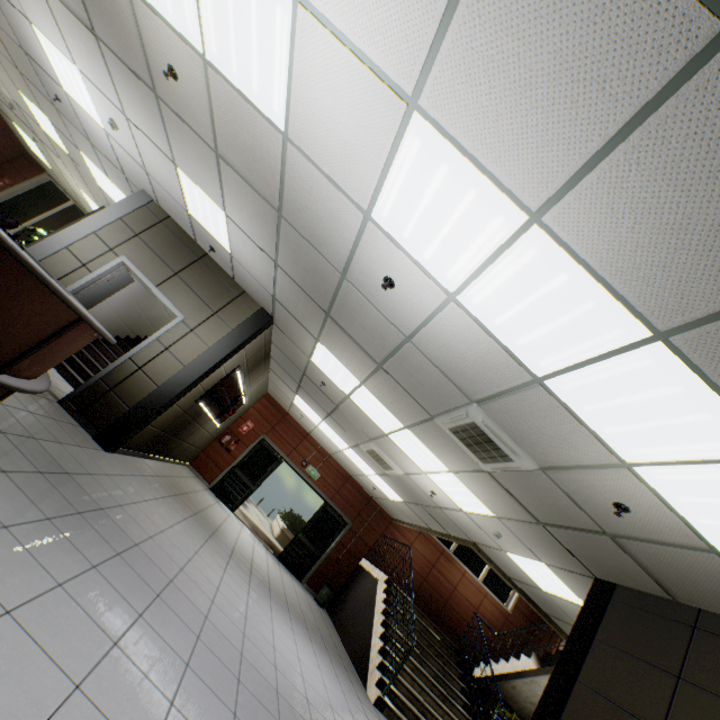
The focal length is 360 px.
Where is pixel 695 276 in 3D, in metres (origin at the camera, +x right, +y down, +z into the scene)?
(1.66, -0.41, 1.78)

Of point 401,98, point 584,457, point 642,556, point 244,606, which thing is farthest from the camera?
point 244,606

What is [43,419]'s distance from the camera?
4.29 meters

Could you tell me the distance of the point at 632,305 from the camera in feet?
6.81

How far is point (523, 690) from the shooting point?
28.1 feet

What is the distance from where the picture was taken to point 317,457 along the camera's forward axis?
476 inches

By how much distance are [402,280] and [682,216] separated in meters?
2.01

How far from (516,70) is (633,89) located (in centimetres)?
52

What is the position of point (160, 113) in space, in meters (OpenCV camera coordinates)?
(-2.41, -2.98, 4.34)

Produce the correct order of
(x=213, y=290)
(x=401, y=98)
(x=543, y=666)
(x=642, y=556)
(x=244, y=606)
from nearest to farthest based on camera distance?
(x=401, y=98)
(x=642, y=556)
(x=244, y=606)
(x=213, y=290)
(x=543, y=666)

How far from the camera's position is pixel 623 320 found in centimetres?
217

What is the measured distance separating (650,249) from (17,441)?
501cm

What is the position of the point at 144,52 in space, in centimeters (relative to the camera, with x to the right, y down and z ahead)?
(-223, -319, 373)

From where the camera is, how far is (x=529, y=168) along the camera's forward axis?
1.96 meters

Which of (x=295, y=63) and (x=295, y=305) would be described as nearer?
(x=295, y=63)

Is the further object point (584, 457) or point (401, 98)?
point (584, 457)

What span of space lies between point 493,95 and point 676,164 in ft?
2.97

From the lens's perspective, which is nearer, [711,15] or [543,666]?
[711,15]

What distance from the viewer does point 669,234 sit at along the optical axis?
5.69ft

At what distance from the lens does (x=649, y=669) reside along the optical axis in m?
3.58

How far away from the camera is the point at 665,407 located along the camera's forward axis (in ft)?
7.79

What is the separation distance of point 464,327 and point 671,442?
1.67 m

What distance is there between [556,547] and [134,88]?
8.02 meters
